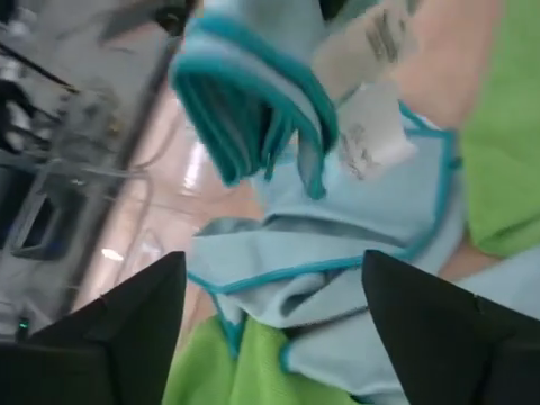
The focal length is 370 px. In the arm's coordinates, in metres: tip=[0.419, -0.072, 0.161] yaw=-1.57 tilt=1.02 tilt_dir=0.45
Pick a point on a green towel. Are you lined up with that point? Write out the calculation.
Green towel: pixel (530, 134)
Going straight down, the gripper lands at: (405, 341)
Gap right in the picture ≈ 0.098 m
Gap up in the picture ≈ 0.108 m
Picture right, in the arm's axes = (cos(yaw), sin(yaw)) = (cos(-1.57), sin(-1.57)) = (0.001, -1.000)
Picture up, in the arm's axes = (-sin(yaw), cos(yaw)) = (1.000, 0.001)
Move = gap right × picture right + gap up × picture up = 0.098 × (0.001, -1.000) + 0.108 × (1.000, 0.001) = (0.108, -0.098) m
Goal = tip + move = (0.419, -0.072) + (0.108, -0.098) = (0.527, -0.170) m
Length of the move = √(0.108² + (-0.098)²) = 0.146 m
Lined up (within 0.02 m)? 0.146 ≥ 0.02, so no
